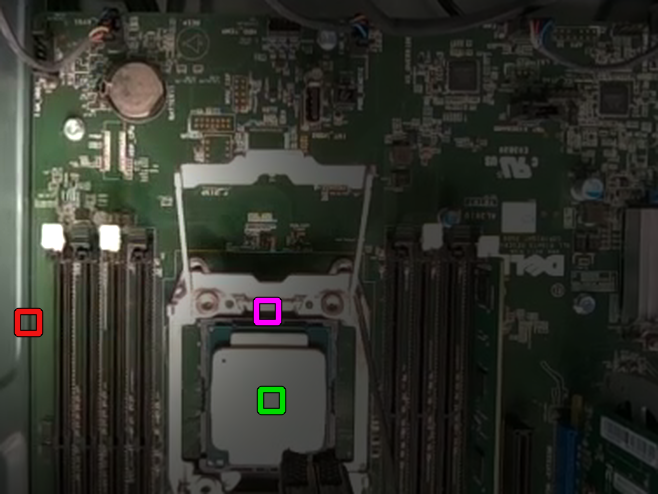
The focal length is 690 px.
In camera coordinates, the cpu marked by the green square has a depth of 10.1 in.
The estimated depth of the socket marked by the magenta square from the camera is 10.3 in.
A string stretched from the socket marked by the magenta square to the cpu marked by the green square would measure 1.3 in.
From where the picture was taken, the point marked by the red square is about 10.1 in away.
